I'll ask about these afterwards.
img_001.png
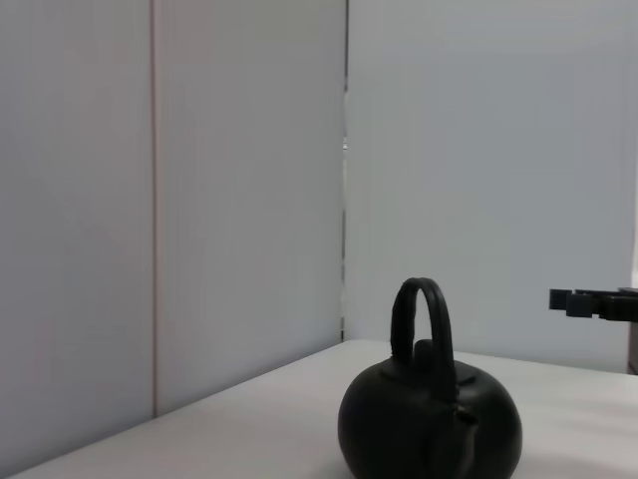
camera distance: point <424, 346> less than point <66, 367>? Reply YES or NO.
YES
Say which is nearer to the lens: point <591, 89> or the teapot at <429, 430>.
teapot at <429, 430>
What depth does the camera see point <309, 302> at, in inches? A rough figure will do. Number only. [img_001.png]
34
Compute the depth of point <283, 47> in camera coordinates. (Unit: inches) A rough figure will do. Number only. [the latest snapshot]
31
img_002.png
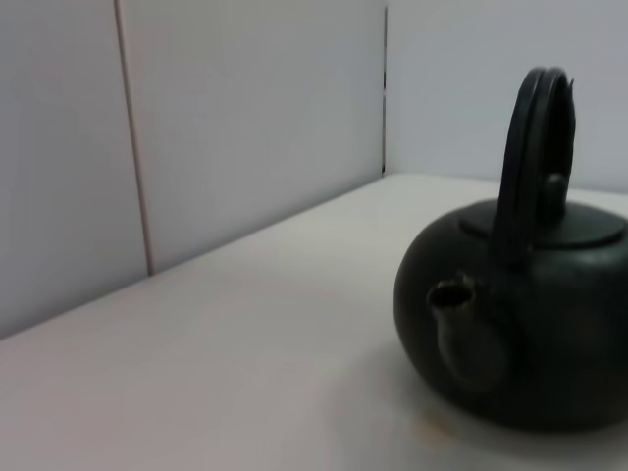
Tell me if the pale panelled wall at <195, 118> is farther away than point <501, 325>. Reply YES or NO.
YES
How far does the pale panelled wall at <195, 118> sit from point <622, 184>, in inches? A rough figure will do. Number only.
18
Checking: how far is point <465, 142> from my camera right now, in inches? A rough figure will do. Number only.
29
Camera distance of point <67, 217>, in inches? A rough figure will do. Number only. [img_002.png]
16
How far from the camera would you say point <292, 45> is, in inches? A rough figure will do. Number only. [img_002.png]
23
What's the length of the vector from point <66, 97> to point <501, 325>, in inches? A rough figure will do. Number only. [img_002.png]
12
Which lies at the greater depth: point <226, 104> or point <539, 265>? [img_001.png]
point <539, 265>
